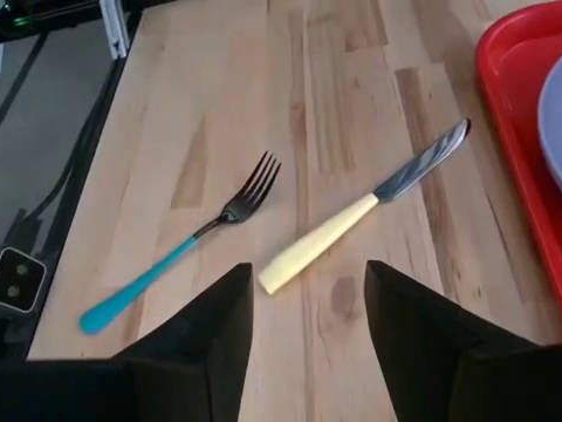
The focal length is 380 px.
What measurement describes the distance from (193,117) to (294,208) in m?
0.165

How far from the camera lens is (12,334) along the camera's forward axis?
0.300 m

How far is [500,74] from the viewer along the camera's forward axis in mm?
339

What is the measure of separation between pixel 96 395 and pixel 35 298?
1.089 ft

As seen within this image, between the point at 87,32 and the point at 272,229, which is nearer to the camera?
the point at 272,229

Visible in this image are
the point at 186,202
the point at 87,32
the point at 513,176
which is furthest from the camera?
the point at 87,32

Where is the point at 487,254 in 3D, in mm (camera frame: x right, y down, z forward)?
(141, 30, 261)

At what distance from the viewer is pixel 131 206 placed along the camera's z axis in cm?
35.2

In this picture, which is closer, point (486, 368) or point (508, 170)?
point (486, 368)

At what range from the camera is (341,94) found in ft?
1.218

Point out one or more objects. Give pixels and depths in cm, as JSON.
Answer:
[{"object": "knife", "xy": [326, 235], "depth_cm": 28.2}]

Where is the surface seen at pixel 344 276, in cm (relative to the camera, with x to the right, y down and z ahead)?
(4.6, 4.7, 27.4)

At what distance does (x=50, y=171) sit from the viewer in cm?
39.4

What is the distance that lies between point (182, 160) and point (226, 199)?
0.074 metres

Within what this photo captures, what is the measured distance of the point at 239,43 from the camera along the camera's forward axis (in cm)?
45.1

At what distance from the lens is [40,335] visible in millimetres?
299

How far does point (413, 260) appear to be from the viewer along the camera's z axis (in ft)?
0.884

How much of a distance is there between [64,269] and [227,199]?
0.157 metres
